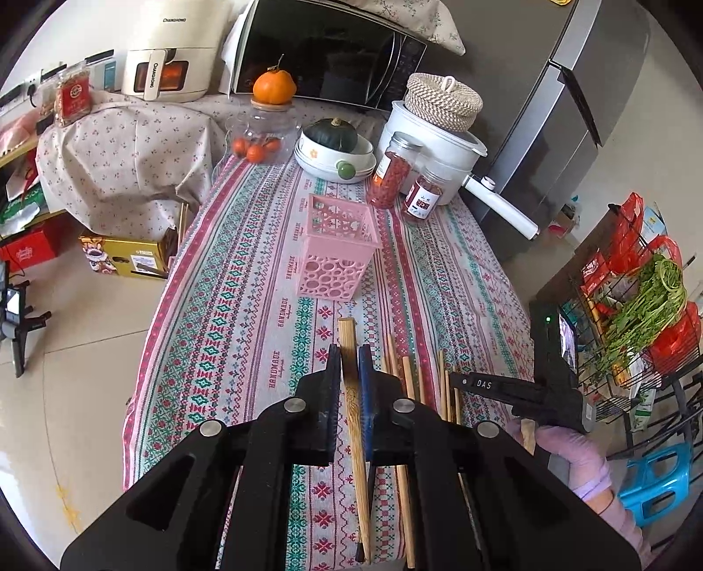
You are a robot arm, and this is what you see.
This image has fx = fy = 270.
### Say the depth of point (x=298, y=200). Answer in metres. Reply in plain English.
In this image, the depth of point (x=298, y=200) is roughly 0.460 metres.

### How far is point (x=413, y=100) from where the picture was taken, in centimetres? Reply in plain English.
Point (x=413, y=100) has a depth from the camera of 44.1 centimetres.

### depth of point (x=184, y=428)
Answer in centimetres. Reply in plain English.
The estimated depth of point (x=184, y=428) from the camera is 18.8 centimetres.

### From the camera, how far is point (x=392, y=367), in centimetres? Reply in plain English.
From the lens, point (x=392, y=367) is about 30.7 centimetres away.

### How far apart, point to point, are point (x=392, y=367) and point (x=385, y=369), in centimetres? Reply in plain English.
A string stretched from point (x=392, y=367) to point (x=385, y=369) would measure 0.9 centimetres.

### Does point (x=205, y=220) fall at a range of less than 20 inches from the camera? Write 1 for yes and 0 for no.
1

